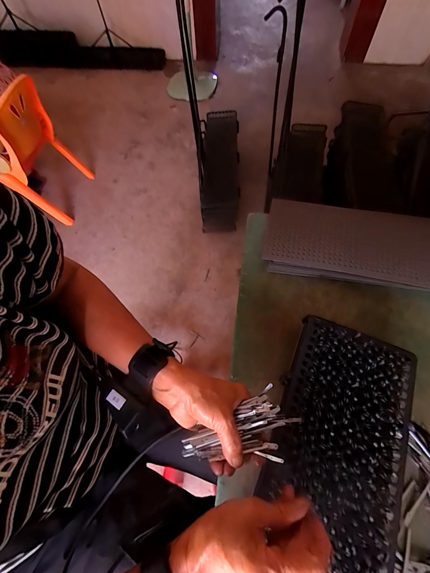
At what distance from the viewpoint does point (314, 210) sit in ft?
1.712

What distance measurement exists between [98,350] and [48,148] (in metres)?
1.373

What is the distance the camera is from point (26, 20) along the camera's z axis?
1.539 meters

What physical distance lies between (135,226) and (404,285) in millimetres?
1090

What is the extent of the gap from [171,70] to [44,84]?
76.6 centimetres

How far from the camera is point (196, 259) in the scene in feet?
3.873

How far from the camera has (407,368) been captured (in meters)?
0.357

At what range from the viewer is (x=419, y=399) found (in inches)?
16.03

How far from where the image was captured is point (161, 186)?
138.9 centimetres

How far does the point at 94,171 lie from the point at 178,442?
143.7 cm

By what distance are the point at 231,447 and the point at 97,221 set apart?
49.96 inches

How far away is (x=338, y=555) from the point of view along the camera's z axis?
0.267 meters

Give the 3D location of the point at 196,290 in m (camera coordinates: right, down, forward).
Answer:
(-0.076, 0.017, 1.137)

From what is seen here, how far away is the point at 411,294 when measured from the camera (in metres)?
0.474

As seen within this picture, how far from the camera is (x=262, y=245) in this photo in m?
0.513

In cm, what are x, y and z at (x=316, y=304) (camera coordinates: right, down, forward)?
(17.8, 3.1, 48.0)

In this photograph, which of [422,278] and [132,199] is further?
[132,199]

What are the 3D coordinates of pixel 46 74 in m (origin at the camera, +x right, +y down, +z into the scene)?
(-1.003, -1.263, 1.634)

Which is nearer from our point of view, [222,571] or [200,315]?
[222,571]

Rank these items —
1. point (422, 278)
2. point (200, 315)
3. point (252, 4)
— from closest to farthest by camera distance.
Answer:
point (422, 278) → point (200, 315) → point (252, 4)

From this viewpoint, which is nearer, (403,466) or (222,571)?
(222,571)

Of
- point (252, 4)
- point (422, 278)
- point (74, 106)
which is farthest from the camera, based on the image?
point (252, 4)

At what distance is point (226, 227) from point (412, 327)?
82.5cm
